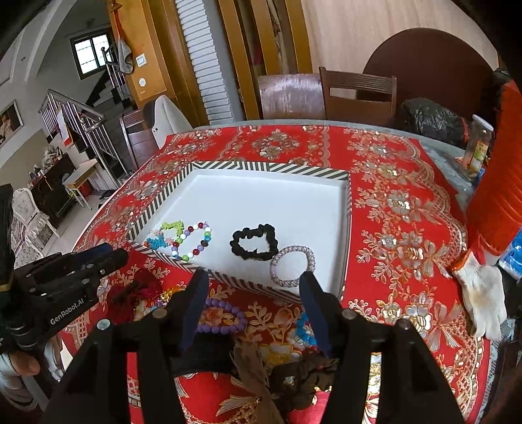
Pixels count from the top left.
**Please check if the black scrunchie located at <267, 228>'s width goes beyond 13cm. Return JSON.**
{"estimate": false}

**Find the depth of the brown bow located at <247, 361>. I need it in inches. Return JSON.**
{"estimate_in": 5.9}

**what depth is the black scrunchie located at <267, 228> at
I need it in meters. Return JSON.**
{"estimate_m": 0.278}

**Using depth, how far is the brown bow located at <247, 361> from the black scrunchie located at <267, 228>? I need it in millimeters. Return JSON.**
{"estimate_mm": 176}

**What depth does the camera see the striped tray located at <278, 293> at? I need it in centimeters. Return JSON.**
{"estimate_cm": 19.8}

